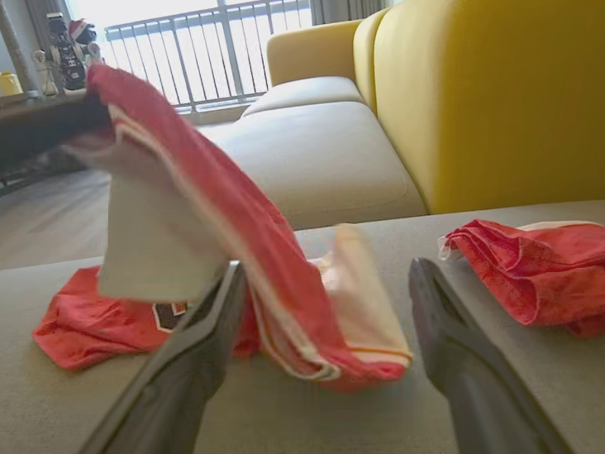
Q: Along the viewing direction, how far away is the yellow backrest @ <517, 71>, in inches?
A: 21.1
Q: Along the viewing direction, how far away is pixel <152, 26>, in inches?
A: 148.6
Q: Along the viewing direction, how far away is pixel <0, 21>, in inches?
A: 115.7
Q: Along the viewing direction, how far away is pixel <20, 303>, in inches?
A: 18.2
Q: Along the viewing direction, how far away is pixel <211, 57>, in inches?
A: 151.2
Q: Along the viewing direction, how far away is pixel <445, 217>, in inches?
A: 18.9
